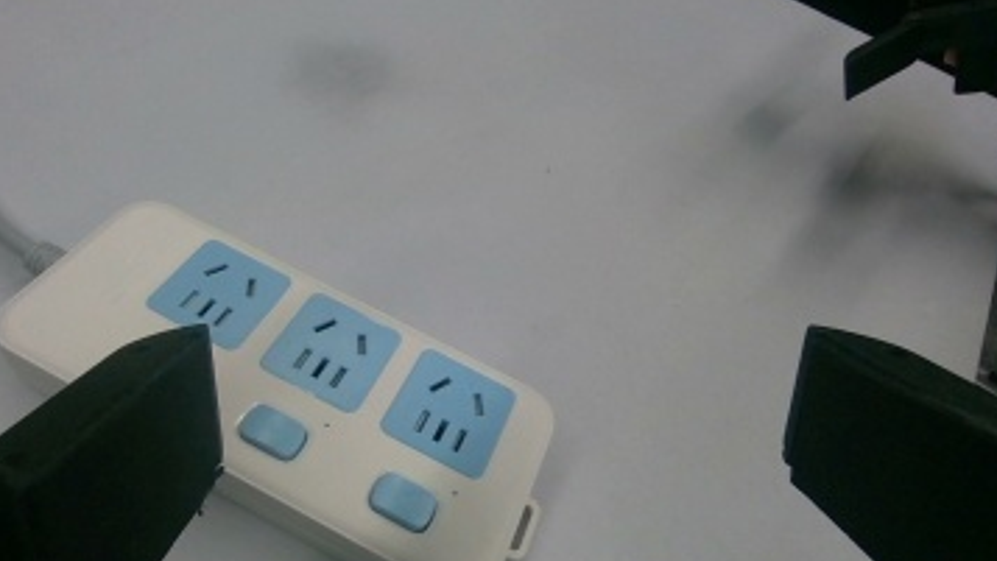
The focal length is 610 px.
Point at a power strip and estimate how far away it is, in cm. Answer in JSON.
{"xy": [386, 439], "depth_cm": 17.9}
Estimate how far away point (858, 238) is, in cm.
33.2
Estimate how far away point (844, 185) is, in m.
0.358
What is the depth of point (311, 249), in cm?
25.2
